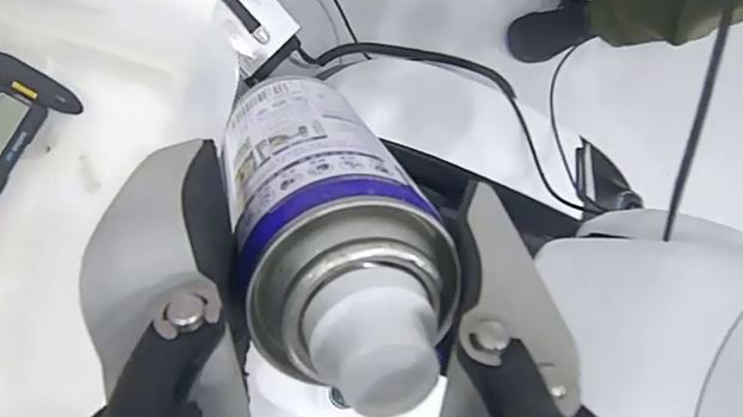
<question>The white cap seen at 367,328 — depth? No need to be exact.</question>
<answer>Around 10 cm.</answer>
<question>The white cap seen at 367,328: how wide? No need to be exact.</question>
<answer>About 2 cm across.</answer>
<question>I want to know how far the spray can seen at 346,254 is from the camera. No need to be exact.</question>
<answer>Roughly 11 cm.</answer>
